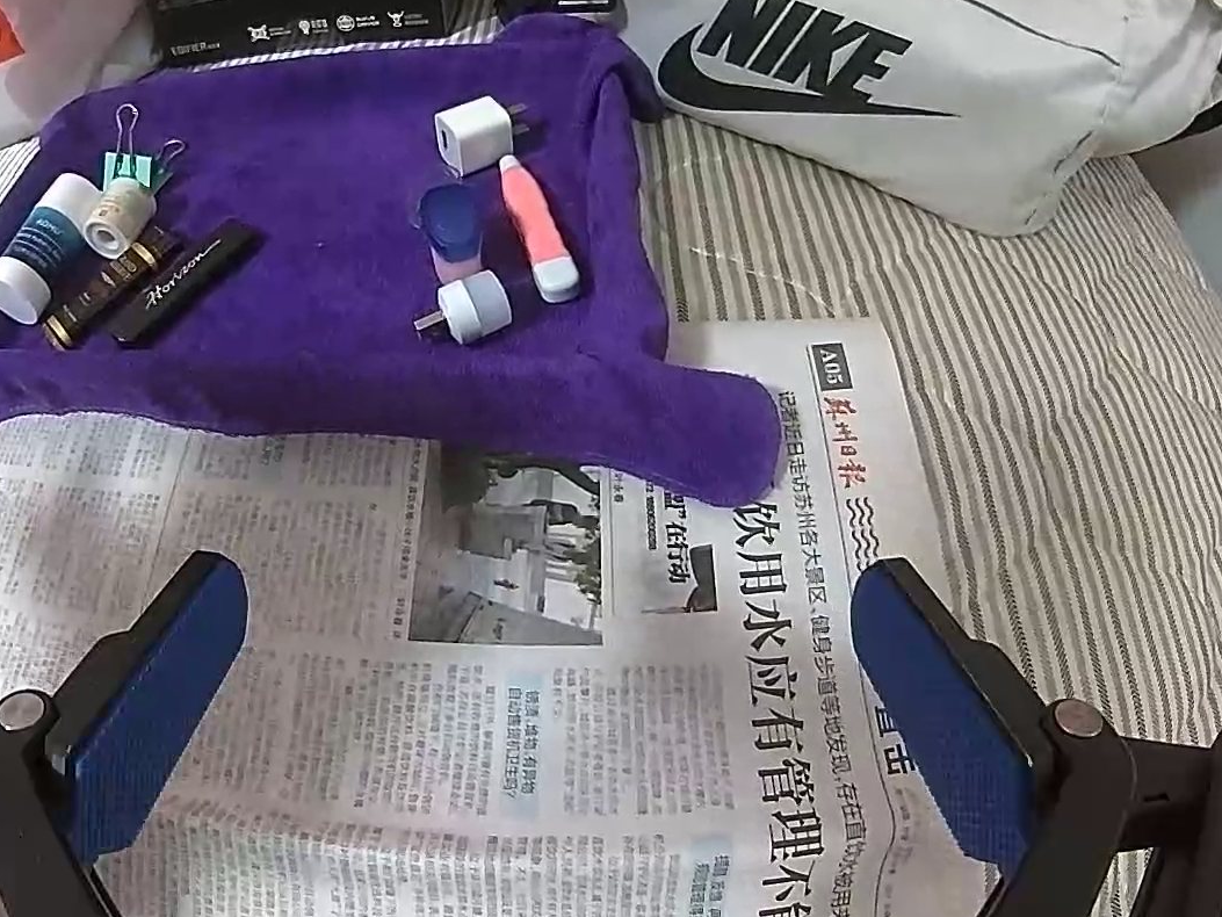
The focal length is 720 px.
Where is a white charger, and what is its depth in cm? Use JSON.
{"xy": [474, 134], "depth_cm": 31.6}
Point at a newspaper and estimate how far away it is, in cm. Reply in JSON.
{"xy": [544, 763], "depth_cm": 18.1}
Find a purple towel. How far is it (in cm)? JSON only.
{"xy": [312, 150], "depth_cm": 35.2}
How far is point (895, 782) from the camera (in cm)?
16.6
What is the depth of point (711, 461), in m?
0.225
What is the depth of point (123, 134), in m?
0.358
